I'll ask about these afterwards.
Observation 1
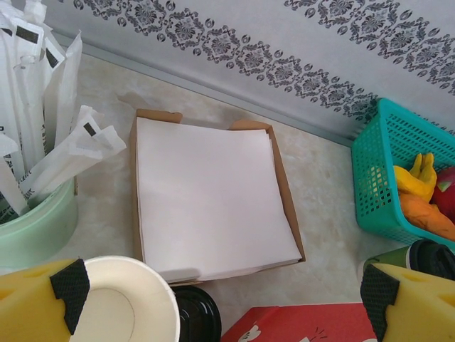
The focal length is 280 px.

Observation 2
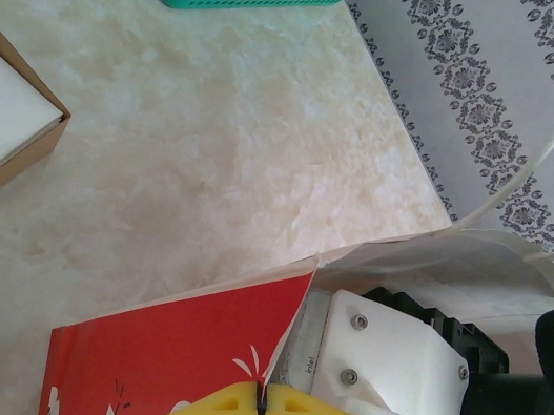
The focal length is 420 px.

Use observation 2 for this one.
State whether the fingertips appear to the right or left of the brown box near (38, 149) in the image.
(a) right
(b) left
(a) right
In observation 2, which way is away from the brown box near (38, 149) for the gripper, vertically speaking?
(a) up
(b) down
(b) down
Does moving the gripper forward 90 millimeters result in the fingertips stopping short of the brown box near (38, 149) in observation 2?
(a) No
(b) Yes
(b) Yes
